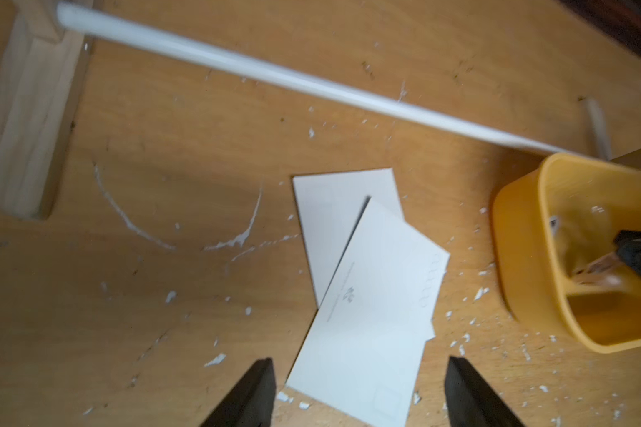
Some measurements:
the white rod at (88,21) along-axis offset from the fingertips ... 0.136 metres.
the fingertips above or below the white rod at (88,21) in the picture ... Below.
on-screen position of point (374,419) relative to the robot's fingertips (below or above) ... Below.
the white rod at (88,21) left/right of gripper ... Left.
